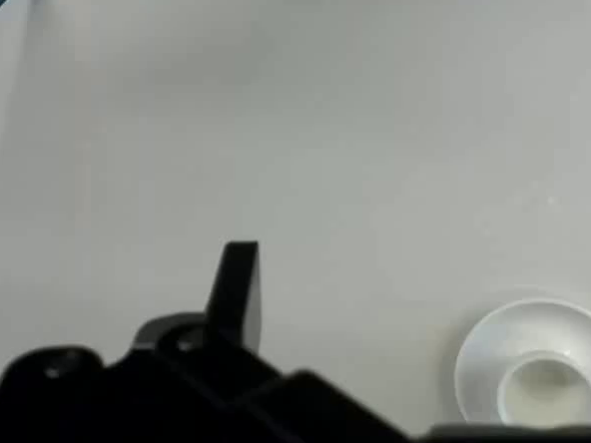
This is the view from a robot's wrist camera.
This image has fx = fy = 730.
need distance the counter located at column 314, row 113 to the saucer located at column 505, row 337
Close to 21.0 cm.

Tell me if the saucer located at column 505, row 337 is nearer to the camera than 20 cm. True or false?
false

In this image, is the spot at pixel column 499, row 31 over 100 cm away from the camera? True or false?
false

The counter located at column 314, row 113 — depth?
The camera is 53.9 cm from the counter located at column 314, row 113.

i need the depth for the spot at pixel column 46, row 62
It's 59.7 cm away.

Give me the range from the camera to the small cup located at column 549, row 391.
Maybe 51.7 cm.

How far are the spot at pixel column 96, row 221 and the small cup located at column 549, row 391 from each other?
Estimated: 37.1 cm.

